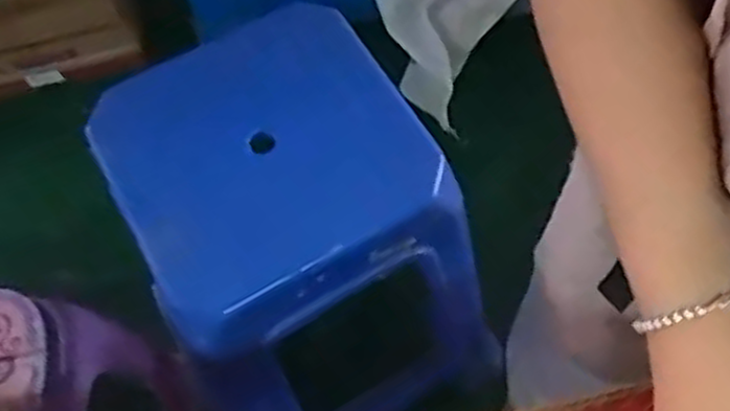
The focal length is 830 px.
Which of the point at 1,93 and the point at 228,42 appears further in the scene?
the point at 1,93

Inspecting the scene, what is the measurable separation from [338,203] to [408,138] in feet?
0.31

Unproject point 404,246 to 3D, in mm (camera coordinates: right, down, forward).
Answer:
(39, 40, 821)

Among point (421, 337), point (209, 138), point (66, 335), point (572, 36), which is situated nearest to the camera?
point (572, 36)

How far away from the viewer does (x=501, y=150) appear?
44.63 inches

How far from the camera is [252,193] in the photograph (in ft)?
2.71

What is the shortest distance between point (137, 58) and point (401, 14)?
0.51 meters

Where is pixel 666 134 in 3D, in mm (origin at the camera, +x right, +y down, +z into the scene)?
(131, -31, 350)

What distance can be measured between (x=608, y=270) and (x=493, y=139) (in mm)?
632

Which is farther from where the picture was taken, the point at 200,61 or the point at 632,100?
the point at 200,61

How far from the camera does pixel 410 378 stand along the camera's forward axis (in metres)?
1.06

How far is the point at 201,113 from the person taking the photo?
82.5 centimetres

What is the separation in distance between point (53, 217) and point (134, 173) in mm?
786

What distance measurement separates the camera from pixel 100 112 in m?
0.83

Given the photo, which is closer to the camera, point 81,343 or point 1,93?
point 81,343

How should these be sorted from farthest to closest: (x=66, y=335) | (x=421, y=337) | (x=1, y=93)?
(x=1, y=93)
(x=421, y=337)
(x=66, y=335)

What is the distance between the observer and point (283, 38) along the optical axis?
2.831ft

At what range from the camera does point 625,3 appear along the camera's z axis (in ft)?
1.11

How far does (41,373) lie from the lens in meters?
0.85

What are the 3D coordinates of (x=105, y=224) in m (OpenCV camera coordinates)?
(-0.468, 0.033, 1.541)

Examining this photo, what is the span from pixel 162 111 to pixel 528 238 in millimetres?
525

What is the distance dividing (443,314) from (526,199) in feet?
0.62

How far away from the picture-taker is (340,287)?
32.49 inches
